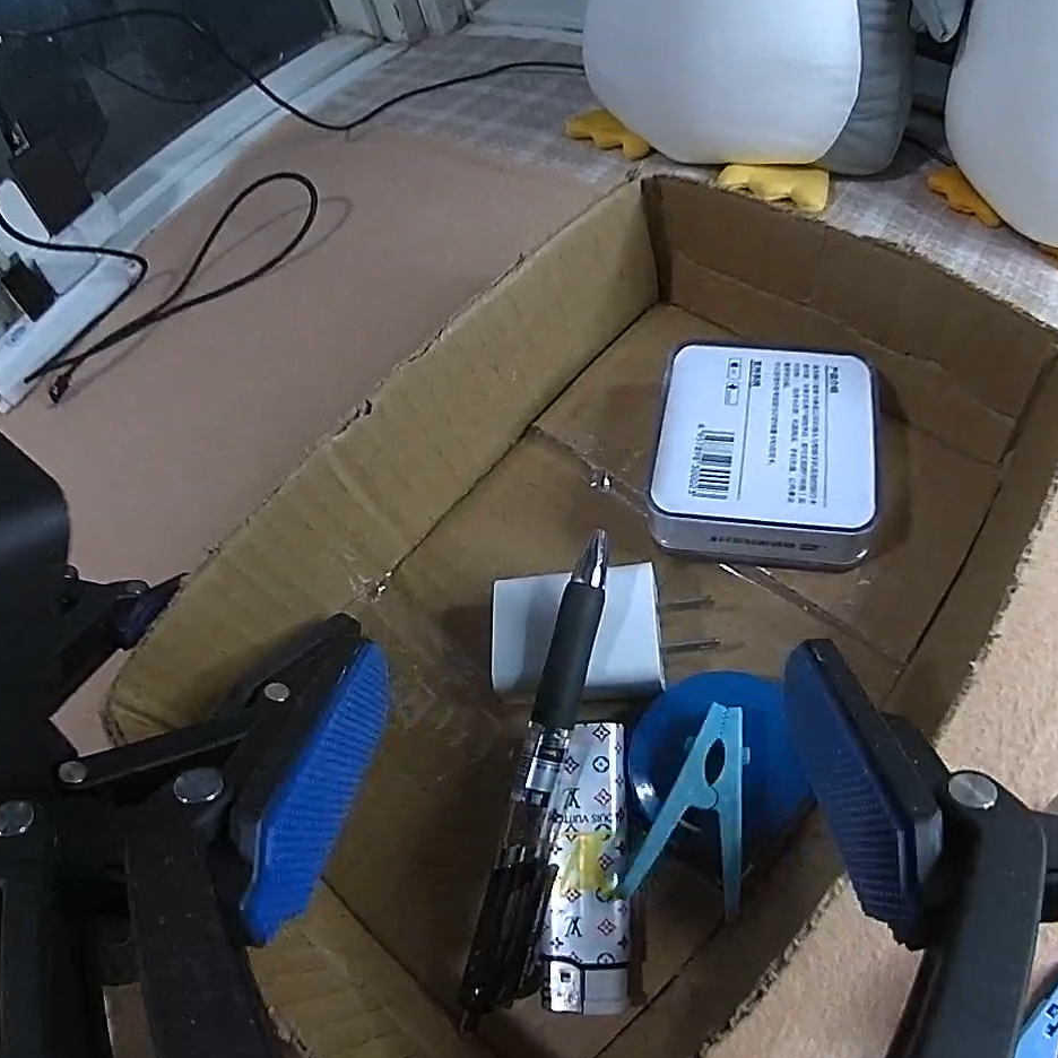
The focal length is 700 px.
Question: To slip past the blue clip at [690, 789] without contact, should the gripper travel along the right or left part of the frame?
[A] right [B] left
Answer: B

Question: In the picture, is moving to the blue clip from the centre a move away from or towards the right edge?
[A] towards [B] away from
Answer: A

